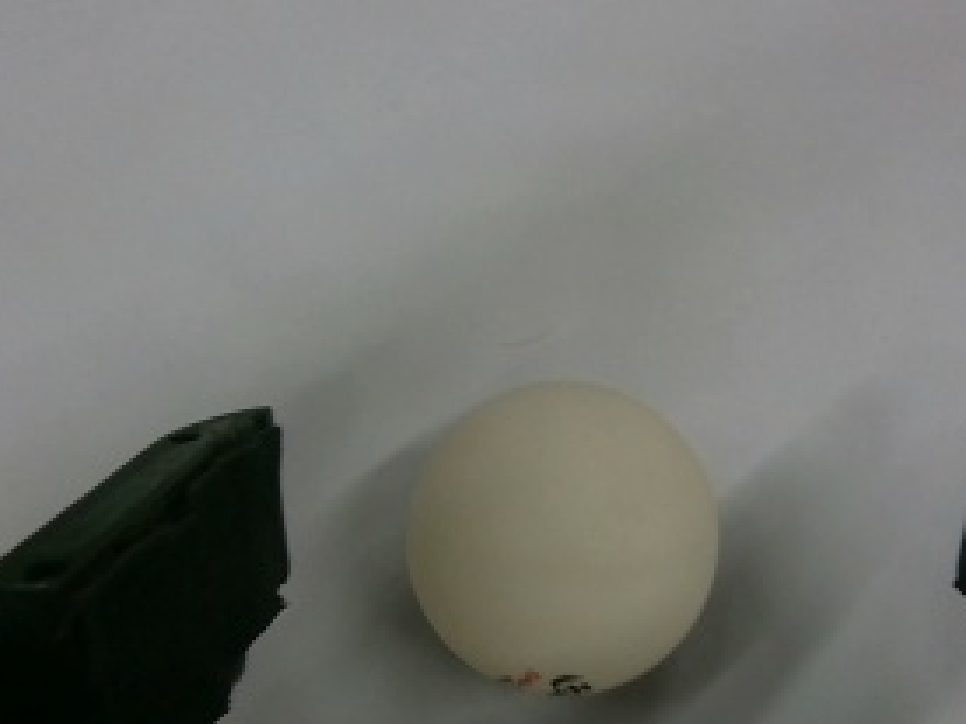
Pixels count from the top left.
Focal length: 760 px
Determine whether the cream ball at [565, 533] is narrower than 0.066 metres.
yes
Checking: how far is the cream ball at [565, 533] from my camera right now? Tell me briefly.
From where the picture was taken, the cream ball at [565, 533] is about 0.084 metres away.
